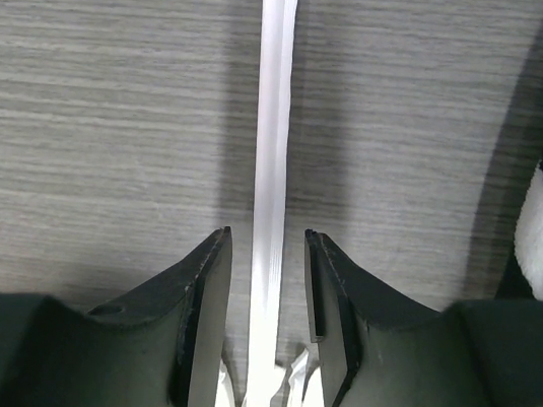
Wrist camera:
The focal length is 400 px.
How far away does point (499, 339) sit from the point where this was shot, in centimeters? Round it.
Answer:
roughly 3 centimeters
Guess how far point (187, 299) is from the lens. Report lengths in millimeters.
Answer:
roughly 83 millimeters
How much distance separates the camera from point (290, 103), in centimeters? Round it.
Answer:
roughly 15 centimeters
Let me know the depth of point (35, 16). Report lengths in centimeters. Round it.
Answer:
roughly 14 centimeters
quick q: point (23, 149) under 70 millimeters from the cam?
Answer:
no
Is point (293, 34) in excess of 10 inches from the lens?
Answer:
no
